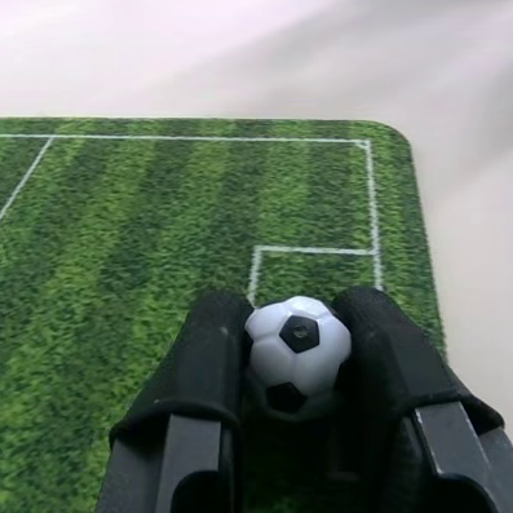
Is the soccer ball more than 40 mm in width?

no

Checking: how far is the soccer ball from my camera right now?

approx. 81 mm

